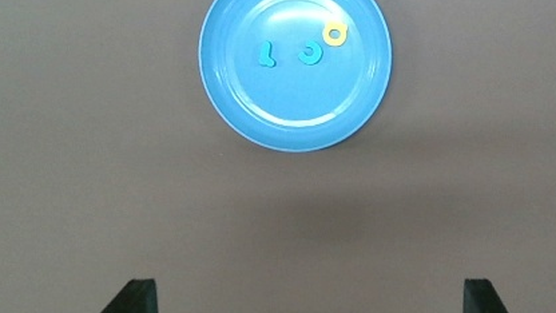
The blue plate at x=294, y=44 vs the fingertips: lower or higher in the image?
Higher
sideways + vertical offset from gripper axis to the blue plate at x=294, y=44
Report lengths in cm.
Left by 4.3 centimetres; up by 8.0 centimetres
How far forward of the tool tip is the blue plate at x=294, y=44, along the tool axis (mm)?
390 millimetres
